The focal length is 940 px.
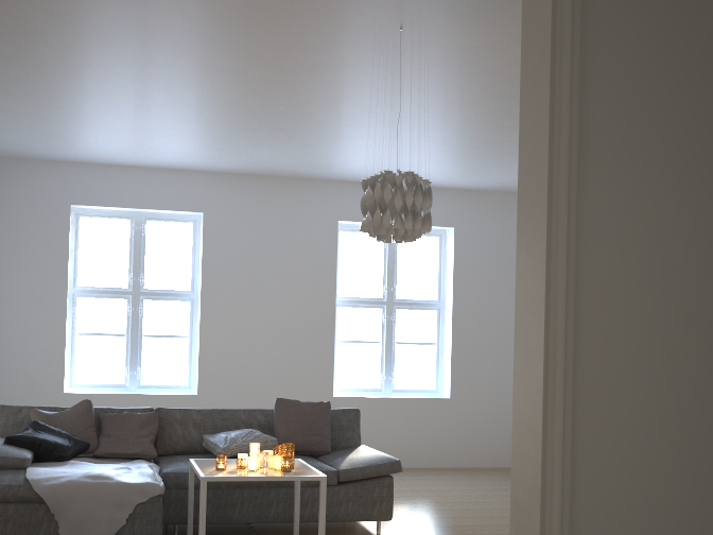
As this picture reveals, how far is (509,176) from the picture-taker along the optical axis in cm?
875

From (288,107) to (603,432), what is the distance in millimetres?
4761

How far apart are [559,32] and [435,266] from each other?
25.4 ft

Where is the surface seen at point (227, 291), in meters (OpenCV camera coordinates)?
(-1.22, 0.23, 8.87)

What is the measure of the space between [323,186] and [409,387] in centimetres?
221

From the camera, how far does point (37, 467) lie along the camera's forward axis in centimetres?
534

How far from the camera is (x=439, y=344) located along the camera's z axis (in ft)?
31.6

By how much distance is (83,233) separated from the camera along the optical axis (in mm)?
8808

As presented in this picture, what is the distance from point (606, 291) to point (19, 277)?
735 cm

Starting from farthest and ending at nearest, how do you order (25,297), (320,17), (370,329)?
(370,329)
(25,297)
(320,17)

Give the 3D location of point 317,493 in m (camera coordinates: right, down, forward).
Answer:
(-0.24, 1.41, 5.82)

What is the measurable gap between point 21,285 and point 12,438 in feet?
10.1

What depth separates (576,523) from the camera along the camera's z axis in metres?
1.90

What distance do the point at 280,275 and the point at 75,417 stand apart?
3.22 metres

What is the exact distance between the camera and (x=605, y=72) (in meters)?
1.98

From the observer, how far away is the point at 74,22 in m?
4.75

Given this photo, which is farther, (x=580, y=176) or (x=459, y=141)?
(x=459, y=141)

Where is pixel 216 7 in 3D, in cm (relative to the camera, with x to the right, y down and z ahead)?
(-66, -122, 449)

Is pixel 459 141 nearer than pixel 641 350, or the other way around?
pixel 641 350

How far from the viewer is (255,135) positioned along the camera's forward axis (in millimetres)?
7252

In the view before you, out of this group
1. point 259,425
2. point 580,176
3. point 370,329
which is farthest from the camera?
point 370,329

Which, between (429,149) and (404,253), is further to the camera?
(404,253)

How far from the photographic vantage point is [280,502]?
576 cm
